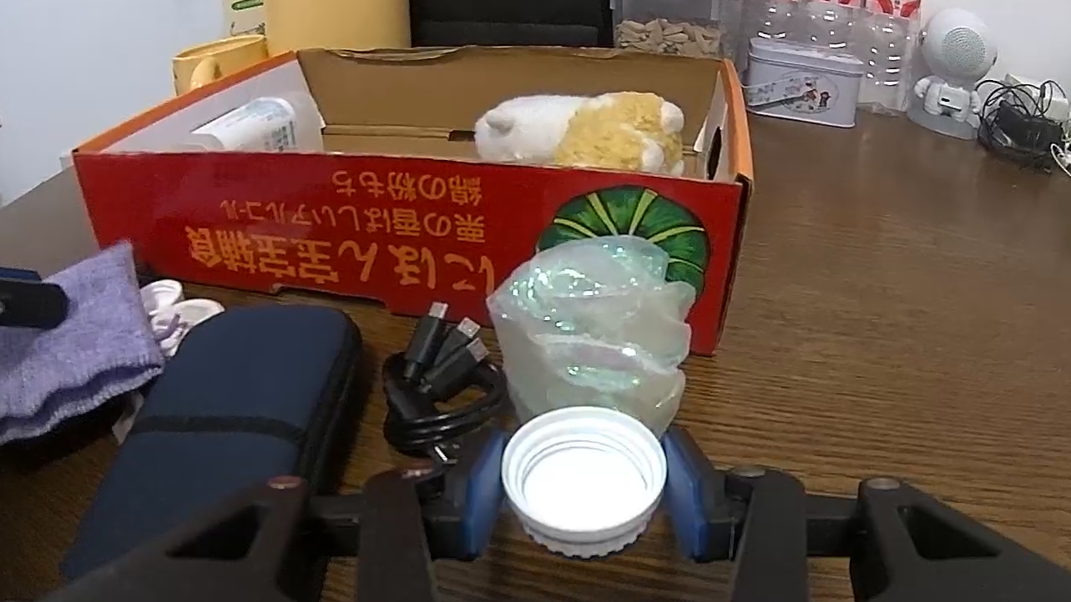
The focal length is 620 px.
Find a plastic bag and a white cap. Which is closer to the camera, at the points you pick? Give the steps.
Plastic bag: at (589, 318), depth: about 16.3 cm
White cap: at (584, 472), depth: about 12.0 cm
Depths: 12.0 < 16.3
Closer: white cap
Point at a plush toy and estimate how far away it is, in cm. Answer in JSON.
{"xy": [631, 132], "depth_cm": 28.1}
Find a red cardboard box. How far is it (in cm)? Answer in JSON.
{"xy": [390, 208], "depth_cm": 21.5}
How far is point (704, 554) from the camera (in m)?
0.094
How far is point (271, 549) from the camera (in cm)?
6.7
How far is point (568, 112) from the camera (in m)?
0.328
